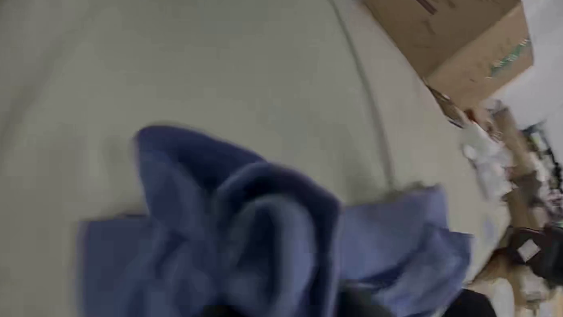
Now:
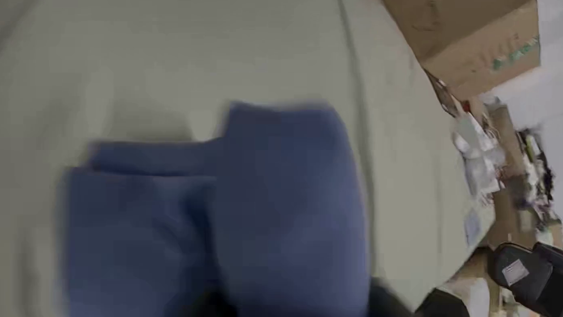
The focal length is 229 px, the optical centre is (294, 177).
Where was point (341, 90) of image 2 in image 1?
[365, 119]
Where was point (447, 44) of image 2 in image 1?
[445, 60]
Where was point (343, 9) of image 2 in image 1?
[352, 40]
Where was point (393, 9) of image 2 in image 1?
[391, 30]
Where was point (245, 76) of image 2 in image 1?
[290, 114]
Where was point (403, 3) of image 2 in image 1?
[400, 23]
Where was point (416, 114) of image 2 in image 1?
[426, 131]
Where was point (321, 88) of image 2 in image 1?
[350, 119]
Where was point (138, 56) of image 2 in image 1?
[196, 98]
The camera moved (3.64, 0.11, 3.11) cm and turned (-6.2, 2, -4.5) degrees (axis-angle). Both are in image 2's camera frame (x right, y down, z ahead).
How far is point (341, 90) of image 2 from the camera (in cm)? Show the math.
Match in image 1: (365, 119)
Lens distortion: small
With the camera's turn undone = (365, 119) rotated by (6.2, -2, 4.5) degrees = (364, 98)
Disparity in x = 364 - 341 = 23 px
Pixels from centre = 364 - 294 = 70 px
Depth = (focal length × move right - pixels from centre × move ahead) / disparity = (229 × 3.64 - 70 × 3.11) / 23 = (833.56 - 217.7) / 23 = 615.86 / 23 = 26.8 cm
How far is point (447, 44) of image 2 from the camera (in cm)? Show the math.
Match in image 1: (445, 60)
Lens distortion: too large to triangulate
Depth by eye ≈ 51.5 cm
